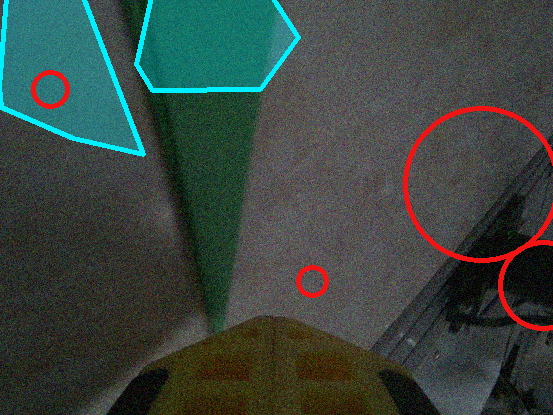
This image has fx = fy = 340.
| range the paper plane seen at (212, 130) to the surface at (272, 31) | 0.033 m |
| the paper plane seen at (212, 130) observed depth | 0.089 m |
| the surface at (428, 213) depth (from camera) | 0.214 m |
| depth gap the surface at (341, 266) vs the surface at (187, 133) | 0.070 m |
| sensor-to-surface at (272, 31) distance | 0.094 m |
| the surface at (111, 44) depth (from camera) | 0.068 m |
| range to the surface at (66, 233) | 0.071 m |
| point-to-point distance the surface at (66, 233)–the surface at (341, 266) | 0.114 m |
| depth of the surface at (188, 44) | 0.079 m |
